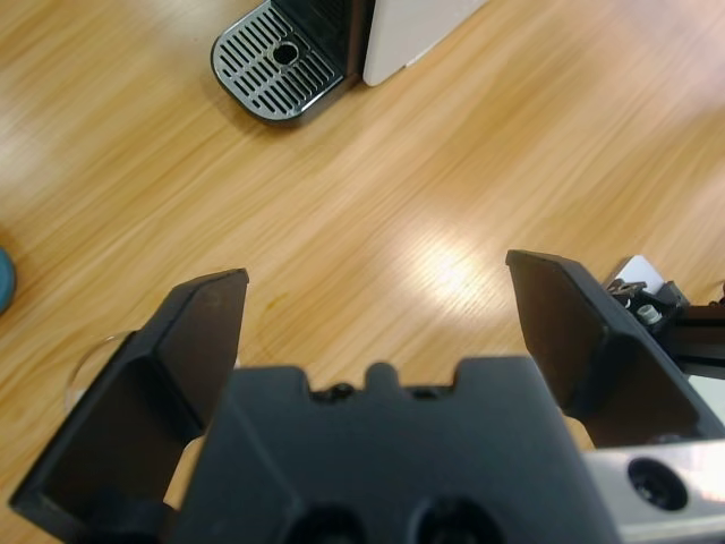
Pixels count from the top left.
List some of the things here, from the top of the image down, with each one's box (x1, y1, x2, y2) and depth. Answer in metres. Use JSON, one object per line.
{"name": "white black coffee machine", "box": [212, 0, 486, 125], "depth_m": 0.251}
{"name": "blue round object", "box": [0, 248, 16, 313], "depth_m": 0.230}

